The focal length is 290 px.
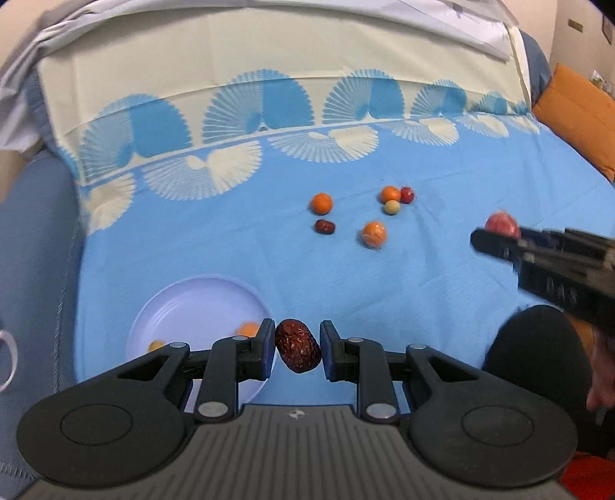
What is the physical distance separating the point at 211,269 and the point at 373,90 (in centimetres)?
62.4

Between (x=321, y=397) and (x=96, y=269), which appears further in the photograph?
(x=96, y=269)

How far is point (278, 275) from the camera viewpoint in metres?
0.416

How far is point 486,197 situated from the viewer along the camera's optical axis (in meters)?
0.518

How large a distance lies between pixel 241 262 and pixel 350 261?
165 mm

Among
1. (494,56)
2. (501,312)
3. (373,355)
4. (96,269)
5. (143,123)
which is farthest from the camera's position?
(494,56)

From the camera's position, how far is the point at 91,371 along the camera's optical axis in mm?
296

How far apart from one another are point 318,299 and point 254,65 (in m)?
0.522

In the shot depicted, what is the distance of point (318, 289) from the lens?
1.302 feet

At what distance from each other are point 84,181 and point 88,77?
23.7 centimetres

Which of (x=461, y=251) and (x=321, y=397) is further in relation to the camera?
(x=461, y=251)

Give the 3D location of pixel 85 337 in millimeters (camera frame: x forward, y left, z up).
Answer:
(328, 319, -120)

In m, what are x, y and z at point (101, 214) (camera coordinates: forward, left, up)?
(0.510, 0.430, 0.092)

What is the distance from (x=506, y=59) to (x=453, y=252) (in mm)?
984

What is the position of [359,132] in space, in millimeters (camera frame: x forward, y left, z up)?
(673, -156, 317)

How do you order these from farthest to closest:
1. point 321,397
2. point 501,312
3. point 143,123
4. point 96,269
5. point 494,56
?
point 494,56
point 143,123
point 96,269
point 501,312
point 321,397

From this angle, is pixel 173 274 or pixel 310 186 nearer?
pixel 173 274

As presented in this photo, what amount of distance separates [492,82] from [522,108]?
310 millimetres

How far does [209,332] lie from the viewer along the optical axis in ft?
1.138

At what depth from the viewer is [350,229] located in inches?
18.46

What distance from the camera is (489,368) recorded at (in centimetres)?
28.9

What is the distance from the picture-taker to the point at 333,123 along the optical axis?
0.688 m

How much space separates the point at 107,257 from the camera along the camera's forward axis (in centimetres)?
43.6
